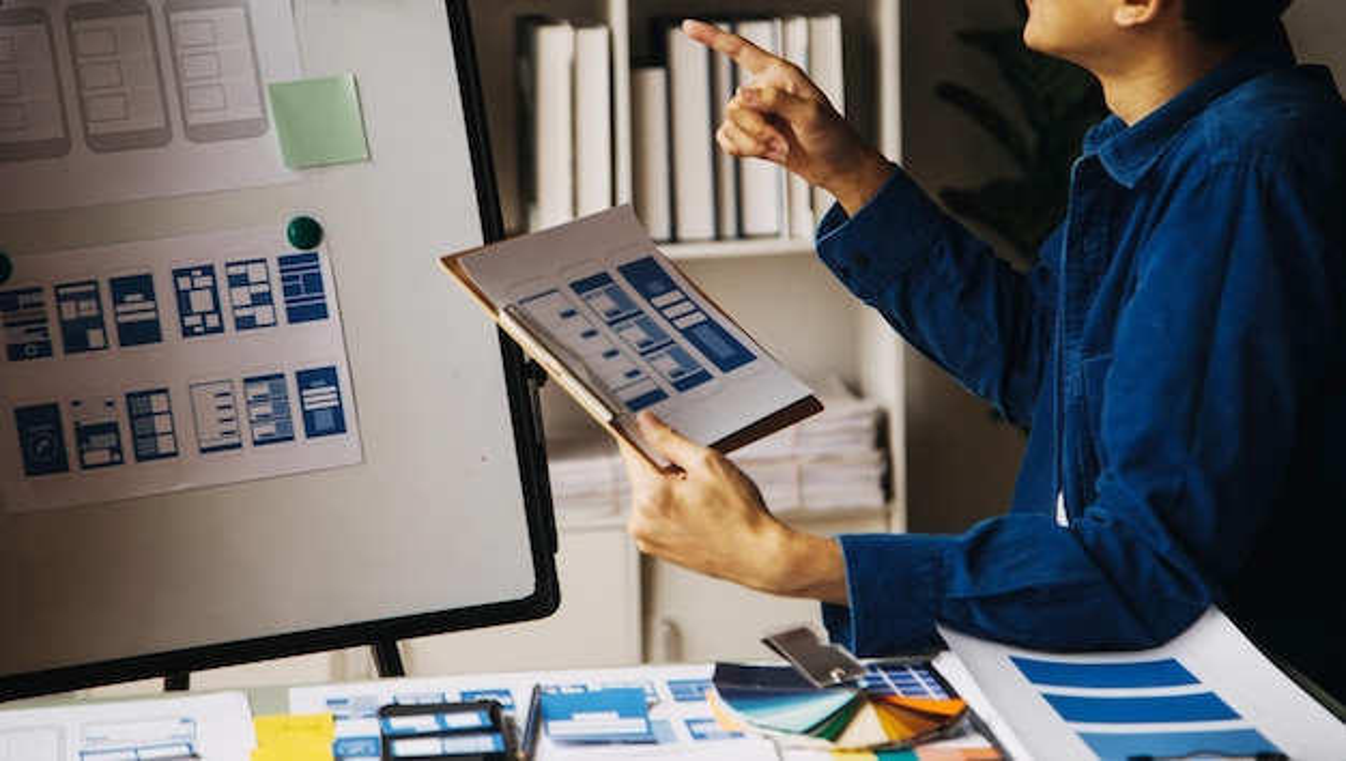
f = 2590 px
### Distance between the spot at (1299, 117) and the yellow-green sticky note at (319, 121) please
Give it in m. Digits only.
0.73

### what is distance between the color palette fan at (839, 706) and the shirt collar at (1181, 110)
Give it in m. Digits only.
0.51

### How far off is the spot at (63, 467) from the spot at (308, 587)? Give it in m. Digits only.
0.21

